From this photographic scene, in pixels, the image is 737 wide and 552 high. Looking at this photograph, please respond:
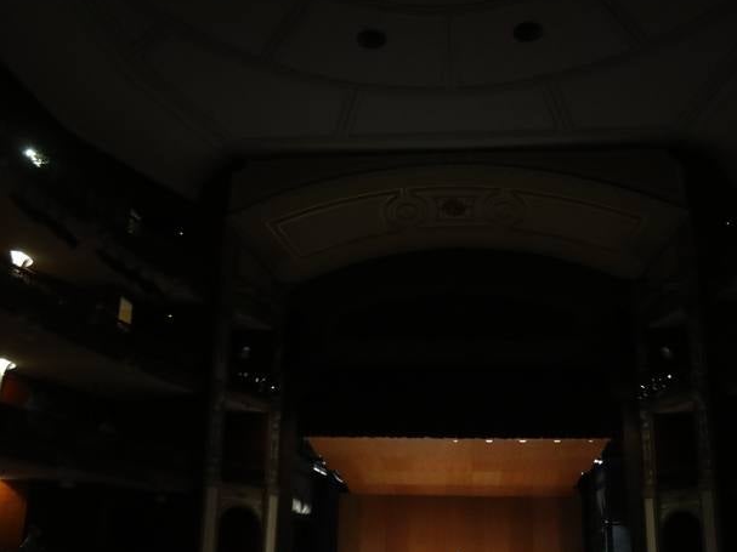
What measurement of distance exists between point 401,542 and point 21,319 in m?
21.8

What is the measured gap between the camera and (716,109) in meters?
17.1

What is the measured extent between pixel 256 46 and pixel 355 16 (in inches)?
81.3

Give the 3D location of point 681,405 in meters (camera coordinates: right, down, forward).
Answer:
(7.60, 3.15, 19.44)

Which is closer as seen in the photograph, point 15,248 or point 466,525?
point 15,248

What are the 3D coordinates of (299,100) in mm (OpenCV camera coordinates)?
(-1454, -3716, 17538)

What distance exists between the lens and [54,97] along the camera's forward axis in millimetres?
17143

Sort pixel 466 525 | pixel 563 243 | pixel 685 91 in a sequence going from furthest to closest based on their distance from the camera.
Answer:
1. pixel 466 525
2. pixel 563 243
3. pixel 685 91

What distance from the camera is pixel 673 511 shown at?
62.8 feet

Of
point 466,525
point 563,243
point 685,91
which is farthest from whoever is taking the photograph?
point 466,525

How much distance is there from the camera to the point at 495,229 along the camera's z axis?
2233 centimetres

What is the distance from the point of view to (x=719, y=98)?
16727 millimetres

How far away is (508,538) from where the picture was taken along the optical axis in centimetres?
3239

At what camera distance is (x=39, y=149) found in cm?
1585

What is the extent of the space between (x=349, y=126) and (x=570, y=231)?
22.2 feet

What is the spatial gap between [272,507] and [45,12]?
12.7 meters

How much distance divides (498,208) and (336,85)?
6.24 metres

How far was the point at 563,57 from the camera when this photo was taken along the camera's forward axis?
1580cm

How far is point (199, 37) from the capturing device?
15405mm

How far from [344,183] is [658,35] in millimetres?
8098

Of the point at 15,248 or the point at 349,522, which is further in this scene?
the point at 349,522

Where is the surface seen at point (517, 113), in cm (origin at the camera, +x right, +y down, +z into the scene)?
(325, -352, 1782)
